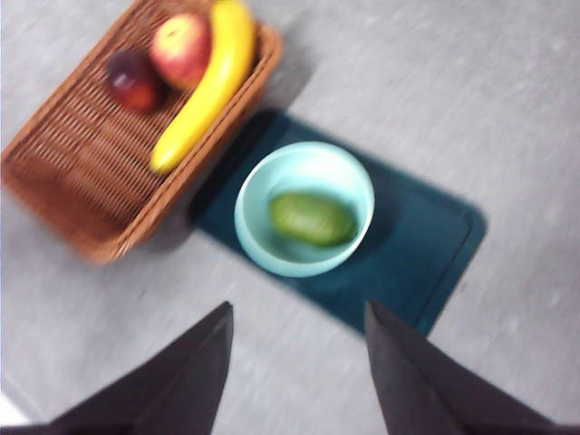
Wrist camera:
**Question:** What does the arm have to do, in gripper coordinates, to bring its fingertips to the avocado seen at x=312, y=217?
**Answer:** Right: 0.5 in, down: 2.2 in and forward: 8.8 in

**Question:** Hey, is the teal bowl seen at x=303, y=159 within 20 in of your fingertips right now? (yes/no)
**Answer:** Yes

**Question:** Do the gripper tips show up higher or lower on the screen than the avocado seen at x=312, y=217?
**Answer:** Lower

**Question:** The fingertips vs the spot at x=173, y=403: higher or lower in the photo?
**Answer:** Higher

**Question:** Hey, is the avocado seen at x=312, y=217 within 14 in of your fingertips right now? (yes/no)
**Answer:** Yes

